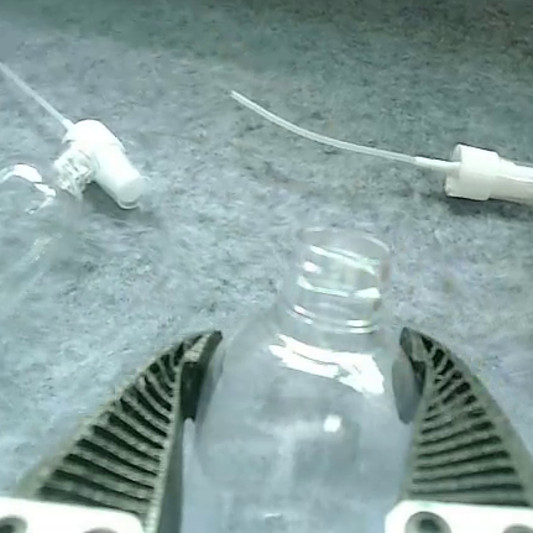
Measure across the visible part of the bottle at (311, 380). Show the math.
Real size ~ 4.1 cm
Edge pixels: (205, 380), (414, 380)
Apparent size = 414 - 205 = 209 px
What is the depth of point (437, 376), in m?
0.106
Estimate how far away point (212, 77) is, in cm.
31.2
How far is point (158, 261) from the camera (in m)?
0.231
